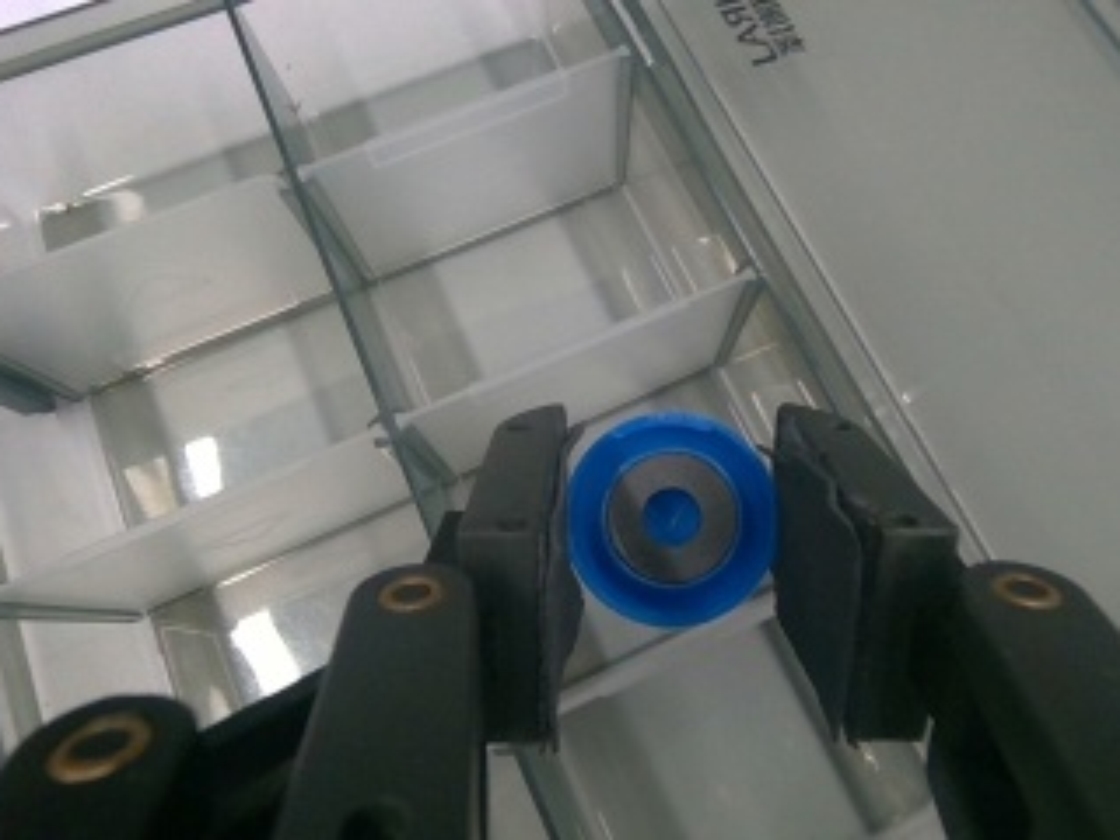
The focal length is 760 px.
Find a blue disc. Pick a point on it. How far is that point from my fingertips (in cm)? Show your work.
Where the fingertips would meet: pixel (664, 464), depth ≈ 11.2 cm
Blue disc: pixel (701, 505), depth ≈ 9.1 cm
Ahead = object depth - fingertip depth = 9.1 - 11.2 = -2.1 cm
Right of the fingertips ≈ 0.3 cm
Down from the fingertips ≈ 0.4 cm
Total distance = √(ahead² + right² + down²) = √((-2.1)² + 0.3² + 0.4²) = 2.2 cm
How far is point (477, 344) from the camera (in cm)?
16.4
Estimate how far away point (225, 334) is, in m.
0.16
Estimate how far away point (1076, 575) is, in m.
0.15
